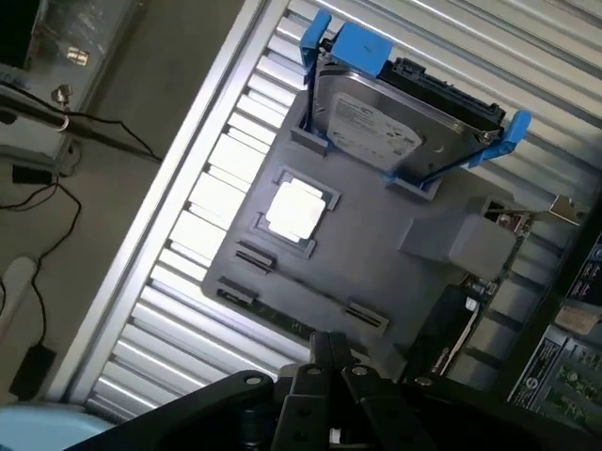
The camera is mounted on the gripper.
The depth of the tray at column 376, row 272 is 33 centimeters.
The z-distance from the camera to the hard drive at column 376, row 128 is 23 centimeters.
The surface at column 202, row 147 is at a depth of 34 centimeters.
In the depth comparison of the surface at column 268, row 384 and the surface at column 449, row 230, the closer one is the surface at column 268, row 384.
